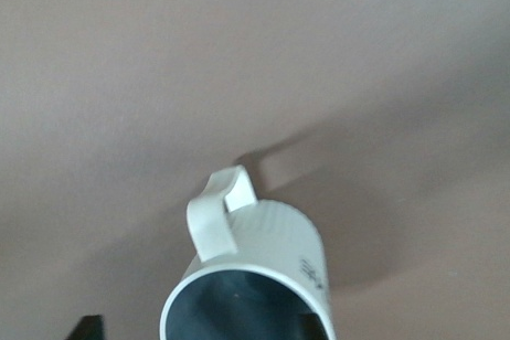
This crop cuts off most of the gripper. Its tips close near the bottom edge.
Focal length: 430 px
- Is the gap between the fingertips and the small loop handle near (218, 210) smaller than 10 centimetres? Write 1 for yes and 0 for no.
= 1
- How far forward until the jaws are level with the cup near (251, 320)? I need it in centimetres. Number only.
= 8
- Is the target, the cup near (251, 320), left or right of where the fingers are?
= right
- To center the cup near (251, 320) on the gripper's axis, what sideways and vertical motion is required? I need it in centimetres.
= 2 to the right / 4 down
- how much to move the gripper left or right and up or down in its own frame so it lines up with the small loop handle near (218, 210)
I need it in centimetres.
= 1 to the right / 4 up
